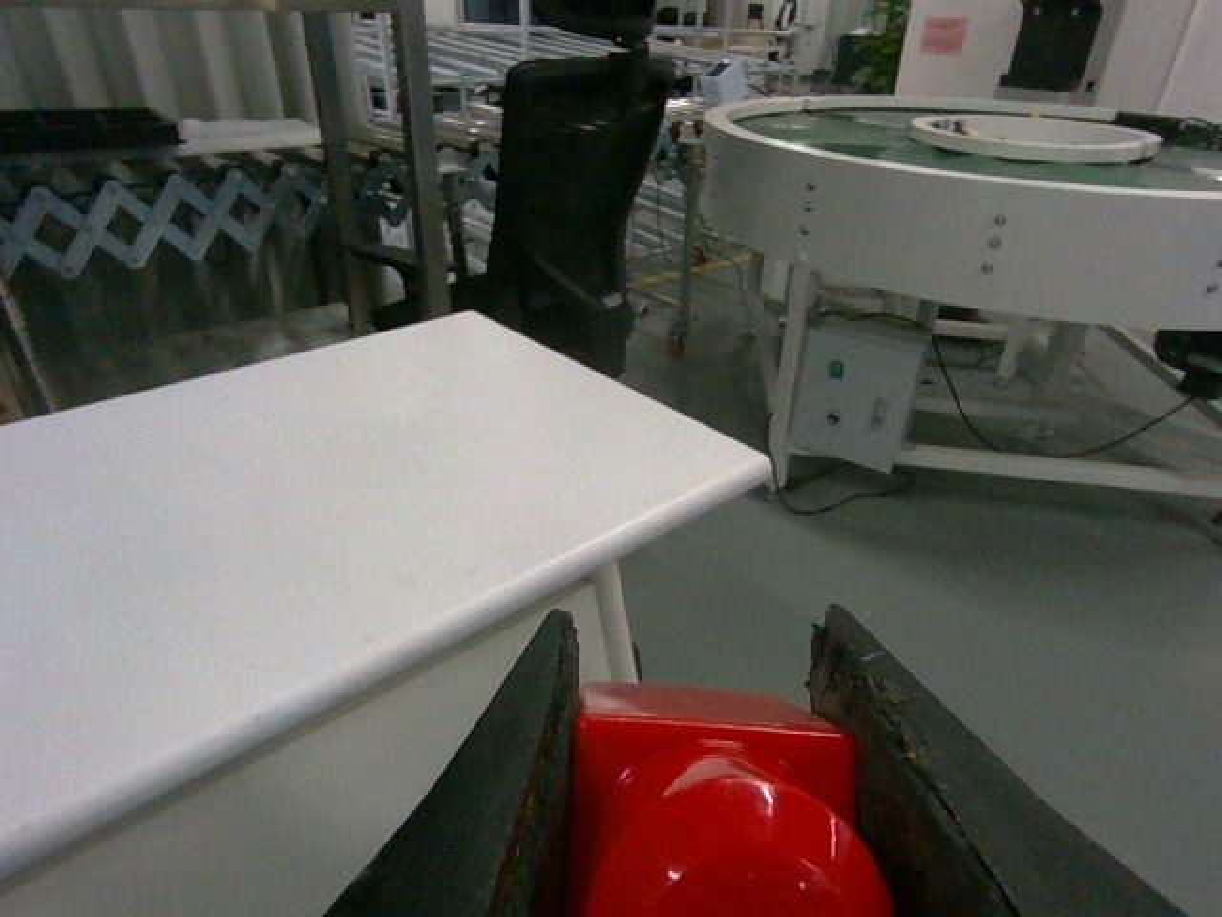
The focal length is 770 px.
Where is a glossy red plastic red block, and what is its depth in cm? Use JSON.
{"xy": [716, 805], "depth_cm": 6.9}
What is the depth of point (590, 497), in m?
0.614
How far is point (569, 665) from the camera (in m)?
0.086
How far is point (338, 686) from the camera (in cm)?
44.5
